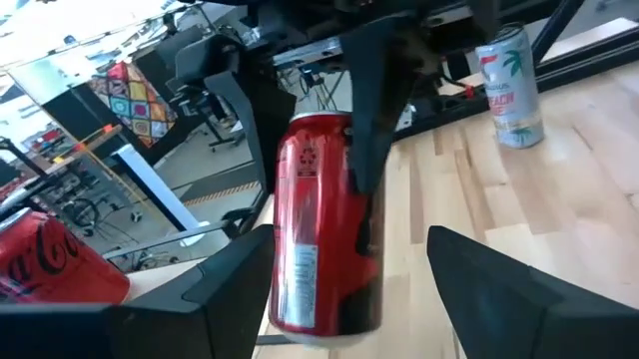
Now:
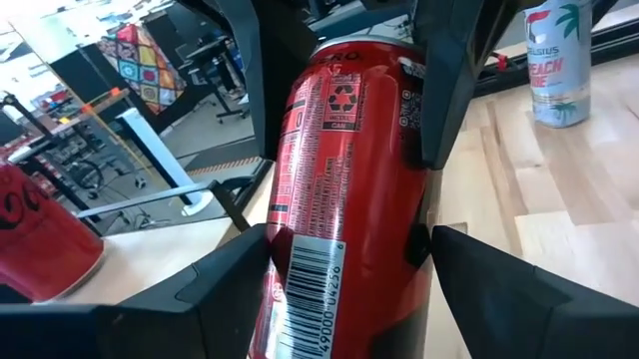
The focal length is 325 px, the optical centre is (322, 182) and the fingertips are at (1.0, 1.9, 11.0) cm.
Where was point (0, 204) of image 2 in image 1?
[49, 254]
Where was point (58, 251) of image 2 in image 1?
[93, 289]
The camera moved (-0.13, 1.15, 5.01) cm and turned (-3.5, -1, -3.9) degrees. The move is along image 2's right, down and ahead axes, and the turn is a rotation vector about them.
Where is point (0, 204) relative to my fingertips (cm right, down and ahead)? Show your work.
Same point in image 1: (49, 254)
Lens distortion: small
Corrected for the turn = (49, 254) rotated by (3.5, 1, 3.9) degrees = (58, 215)
Parallax in x = 58 − 0 = 58 px
Pixels from centre = 58 − 322 = -264 px
Depth = (focal length × move right − pixels from centre × move ahead) ÷ parallax = (325 × (-0.13) − (-264) × 5.01) ÷ 58 = (-42.25 − (-1322.64)) ÷ 58 = 1280.39 ÷ 58 = 22.1 cm
Right of the camera ≈ -22.2 cm
Down from the camera ≈ 1.6 cm
Offset = (right, down, depth) − fingertips = (-22.2, 1.6, 22.1) − (1.0, 1.9, 11.0) = (-23.2, -0.3, 11.1) cm
Would closing now pinch that exact spot? no
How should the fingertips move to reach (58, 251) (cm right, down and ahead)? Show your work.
Same point in image 1: (93, 289)
Lens distortion: small
Corrected for the turn = (93, 289) rotated by (3.5, 1, 3.9) degrees = (99, 251)
Parallax in x = 99 − 58 = 41 px
Pixels from centre = 99 − 322 = -223 px
Depth = (focal length × move right − pixels from centre × move ahead) ÷ parallax = (325 × (-0.13) − (-223) × 5.01) ÷ 41 = (-42.25 − (-1117.23)) ÷ 41 = 1074.98 ÷ 41 = 26.2 cm
Right of the camera ≈ -21.6 cm
Down from the camera ≈ 5.7 cm
Offset = (right, down, depth) − fingertips = (-21.6, 5.7, 26.2) − (1.0, 1.9, 11.0) = (-22.6, 3.8, 15.2) cm
Would closing now pinch that exact spot? no
